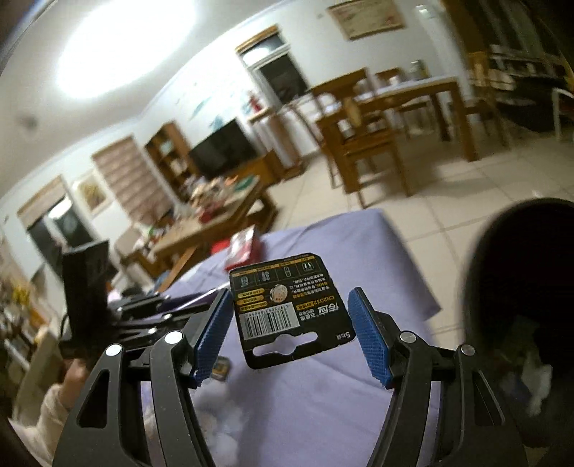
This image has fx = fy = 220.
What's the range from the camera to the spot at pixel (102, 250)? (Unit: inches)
7.4 inches
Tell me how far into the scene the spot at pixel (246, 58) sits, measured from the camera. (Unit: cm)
254.5 centimetres
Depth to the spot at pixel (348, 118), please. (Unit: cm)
129.9 centimetres
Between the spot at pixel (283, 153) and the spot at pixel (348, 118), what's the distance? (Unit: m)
2.006 metres
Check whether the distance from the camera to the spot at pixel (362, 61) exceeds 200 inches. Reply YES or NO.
NO
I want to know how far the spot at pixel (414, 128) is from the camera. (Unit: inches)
101.2 inches
